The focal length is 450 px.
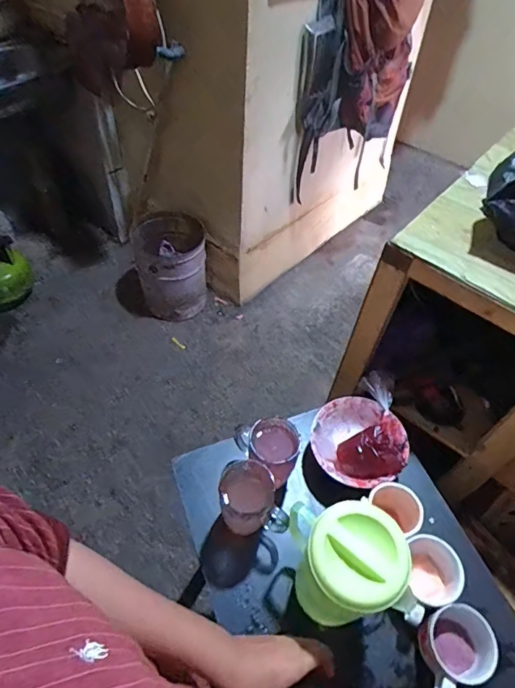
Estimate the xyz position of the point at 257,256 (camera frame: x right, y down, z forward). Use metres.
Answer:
(-0.002, -0.386, 1.958)

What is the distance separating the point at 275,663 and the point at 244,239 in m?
1.58

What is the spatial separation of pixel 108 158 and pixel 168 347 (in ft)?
3.17

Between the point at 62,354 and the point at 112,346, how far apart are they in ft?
0.66

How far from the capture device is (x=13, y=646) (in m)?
0.23

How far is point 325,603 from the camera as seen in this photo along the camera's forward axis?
61.3 centimetres

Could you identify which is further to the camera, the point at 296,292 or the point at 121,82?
the point at 296,292

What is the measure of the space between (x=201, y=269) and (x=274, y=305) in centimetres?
38.8

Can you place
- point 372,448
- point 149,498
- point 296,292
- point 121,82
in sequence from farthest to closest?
point 296,292 > point 121,82 > point 149,498 > point 372,448

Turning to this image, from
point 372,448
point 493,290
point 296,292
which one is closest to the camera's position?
point 493,290

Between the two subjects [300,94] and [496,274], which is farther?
[300,94]

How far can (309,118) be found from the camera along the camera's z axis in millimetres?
1591

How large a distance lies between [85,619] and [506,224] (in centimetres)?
65.8

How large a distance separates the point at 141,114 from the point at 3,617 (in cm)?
198.8

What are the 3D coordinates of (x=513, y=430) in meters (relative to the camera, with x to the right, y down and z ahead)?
(0.408, 0.137, 0.708)

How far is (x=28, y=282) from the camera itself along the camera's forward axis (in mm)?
1896

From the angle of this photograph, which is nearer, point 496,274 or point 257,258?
point 496,274

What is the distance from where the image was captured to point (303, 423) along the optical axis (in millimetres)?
789

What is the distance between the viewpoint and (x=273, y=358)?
1863 mm

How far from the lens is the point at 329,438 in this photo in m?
0.75

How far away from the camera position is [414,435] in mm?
958

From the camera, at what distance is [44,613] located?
0.833ft

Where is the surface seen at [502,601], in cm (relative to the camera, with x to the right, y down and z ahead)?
(36.0, 37.8, 65.4)
